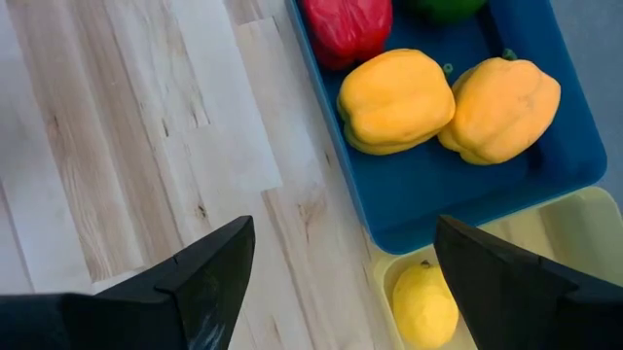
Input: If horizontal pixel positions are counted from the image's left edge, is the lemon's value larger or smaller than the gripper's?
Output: larger
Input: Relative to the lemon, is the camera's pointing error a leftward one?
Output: yes
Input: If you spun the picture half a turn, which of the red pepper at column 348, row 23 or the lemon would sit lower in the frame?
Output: the red pepper
